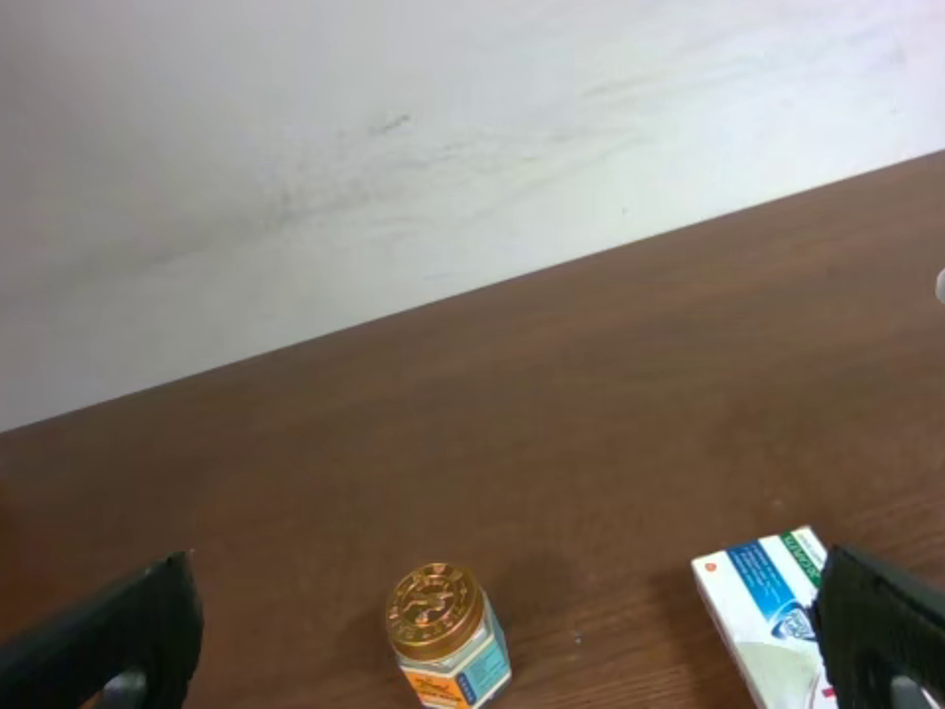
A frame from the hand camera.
Operator: Would you say the claw sits to the right of the small gold-lidded jar at x=443, y=635?
A: No B: Yes
Robot: B
Operator: Which is it in the photo: is the small gold-lidded jar at x=443, y=635 to the left or to the right of the white medicine box at x=770, y=603?
A: right B: left
Robot: B
